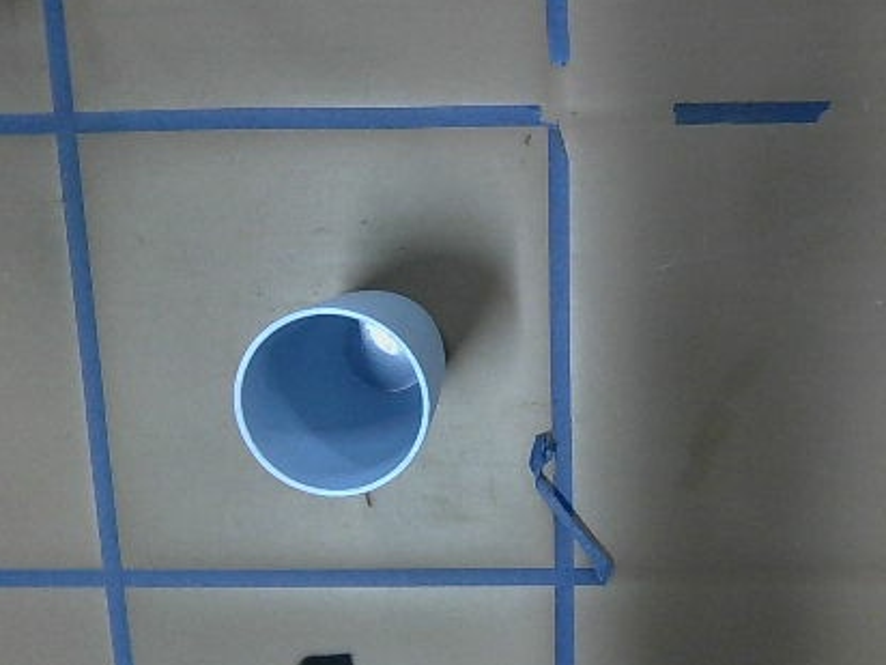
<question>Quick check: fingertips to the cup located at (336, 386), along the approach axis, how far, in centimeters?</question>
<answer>About 32.2 cm.</answer>
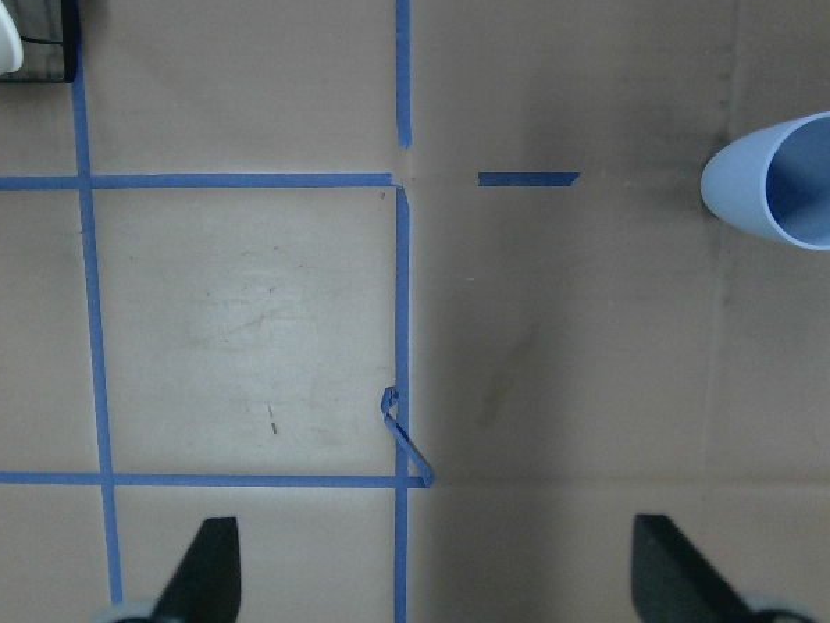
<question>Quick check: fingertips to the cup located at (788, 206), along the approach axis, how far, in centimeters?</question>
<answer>About 29.4 cm.</answer>
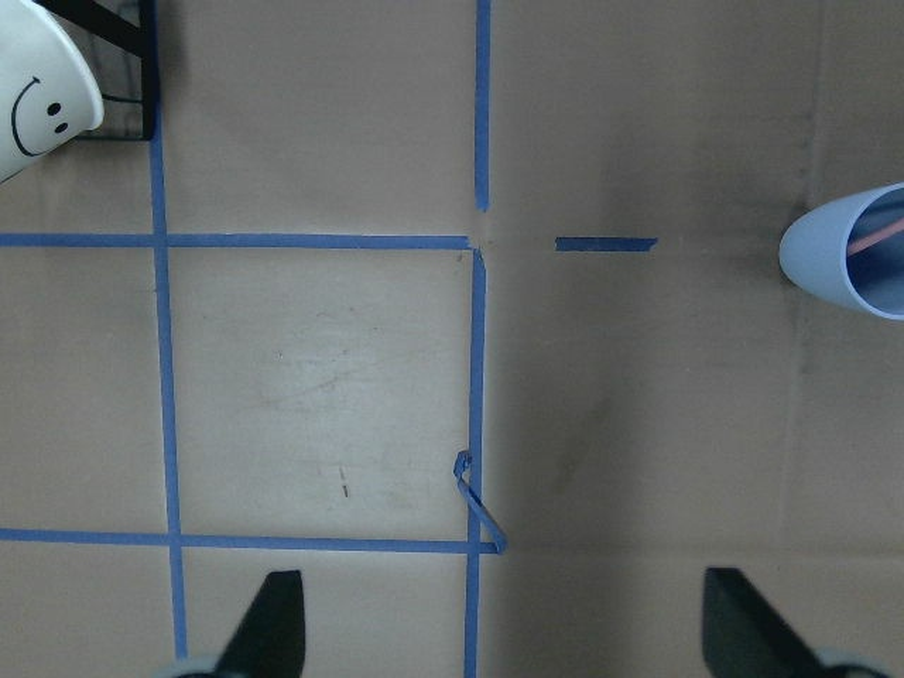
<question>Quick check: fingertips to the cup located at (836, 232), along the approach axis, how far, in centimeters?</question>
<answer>About 22.9 cm.</answer>
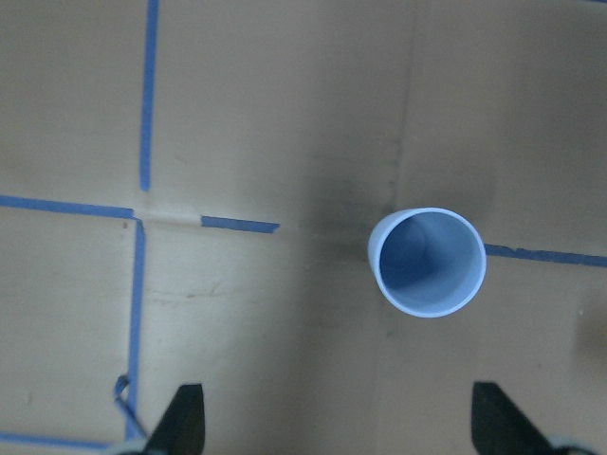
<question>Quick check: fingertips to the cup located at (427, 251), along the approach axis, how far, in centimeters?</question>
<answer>About 24.8 cm.</answer>
